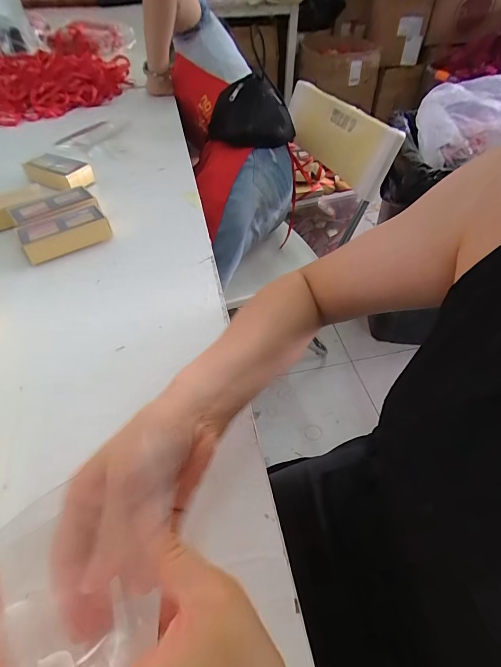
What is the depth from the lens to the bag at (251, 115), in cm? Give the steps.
Edges: (207, 128), (294, 127)
Real span across the view ≈ 20.6 cm
Span in pixels = √((294 − 207)² + (128 − 127)²) = 87 px
Focal length ≈ 360 px
Distance from the camera = focal length × real span ÷ span in pixels = 360 × 20.6 ÷ 87 = 85.2 cm
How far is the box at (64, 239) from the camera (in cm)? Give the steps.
Edges: (22, 249), (107, 219)
Real span across the view ≈ 13.0 cm
Span in pixels = √((107 − 22)² + (249 − 219)²) = 90 px
Distance from the camera = focal length × real span ÷ span in pixels = 360 × 13.0 ÷ 90 = 52.0 cm
